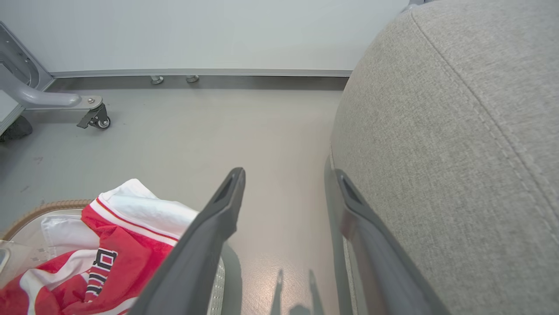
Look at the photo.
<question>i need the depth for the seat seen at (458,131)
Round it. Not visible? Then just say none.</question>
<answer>The seat seen at (458,131) has a depth from the camera of 14 cm.</answer>
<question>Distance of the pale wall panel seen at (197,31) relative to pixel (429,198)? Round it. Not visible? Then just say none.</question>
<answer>The vector from pixel (429,198) to the pale wall panel seen at (197,31) has a length of 56 cm.</answer>
